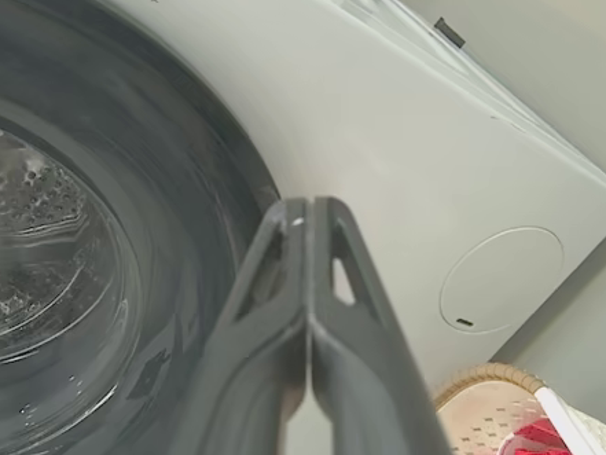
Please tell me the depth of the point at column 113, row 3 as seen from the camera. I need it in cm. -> 35.8 cm
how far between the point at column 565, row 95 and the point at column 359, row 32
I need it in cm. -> 35.9 cm
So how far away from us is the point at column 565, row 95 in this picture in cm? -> 67.4 cm
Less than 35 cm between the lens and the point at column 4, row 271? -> no
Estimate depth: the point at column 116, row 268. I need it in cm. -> 46.1 cm
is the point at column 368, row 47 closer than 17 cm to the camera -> no
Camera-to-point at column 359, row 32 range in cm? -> 40.1 cm
